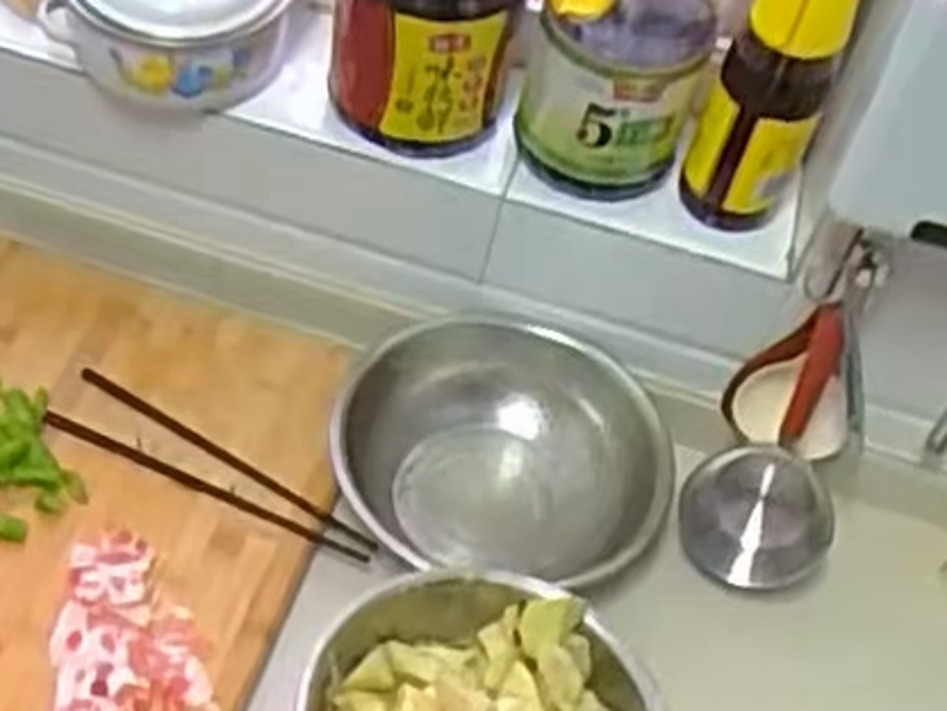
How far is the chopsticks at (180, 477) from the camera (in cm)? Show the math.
Edge pixels: (52, 412), (374, 556)
Actual size ~ 24.3 cm
Apparent size = sqrt((374 - 52)**2 + (556 - 412)**2) = 353 px
Focal length ~ 1430 px
Distance = focal length * actual size / apparent size = 1430 * 24.3 / 353 = 98.4 cm
